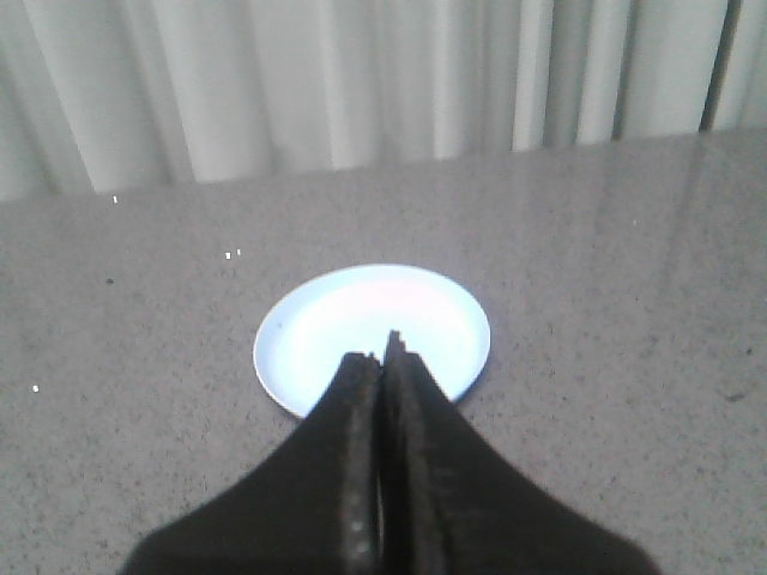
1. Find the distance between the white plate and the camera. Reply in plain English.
It's roughly 486 mm from the lens.
